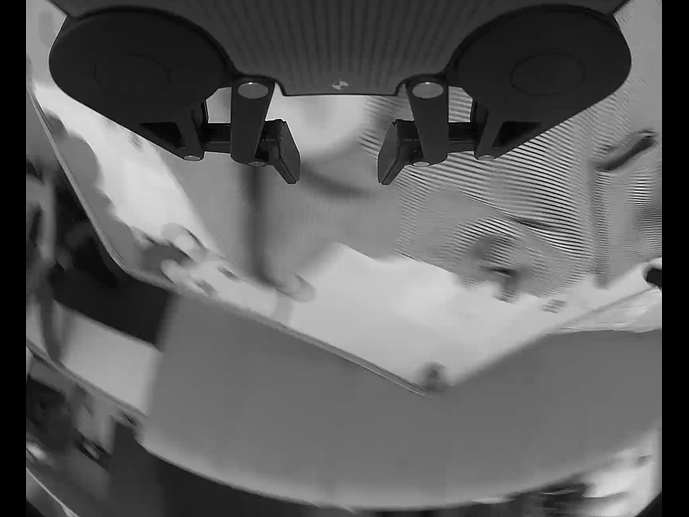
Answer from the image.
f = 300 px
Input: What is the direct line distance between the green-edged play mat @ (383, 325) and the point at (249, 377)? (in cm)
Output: 23.3 cm
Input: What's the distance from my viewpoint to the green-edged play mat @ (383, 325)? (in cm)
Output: That's 42.0 cm.
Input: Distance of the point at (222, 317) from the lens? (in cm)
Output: 48.7 cm, roughly.
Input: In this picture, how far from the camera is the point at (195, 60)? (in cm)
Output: Looks like 4.4 cm.
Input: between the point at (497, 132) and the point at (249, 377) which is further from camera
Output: The point at (249, 377), by depth.
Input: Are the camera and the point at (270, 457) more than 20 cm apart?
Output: yes
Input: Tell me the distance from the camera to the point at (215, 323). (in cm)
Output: 48.0 cm, roughly.
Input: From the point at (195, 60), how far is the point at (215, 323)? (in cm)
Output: It's about 50.7 cm.
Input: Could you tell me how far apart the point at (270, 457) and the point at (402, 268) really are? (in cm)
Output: approx 35.6 cm
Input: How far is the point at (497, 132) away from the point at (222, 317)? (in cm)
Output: They're about 51.2 cm apart.
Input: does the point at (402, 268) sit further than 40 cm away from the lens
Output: no
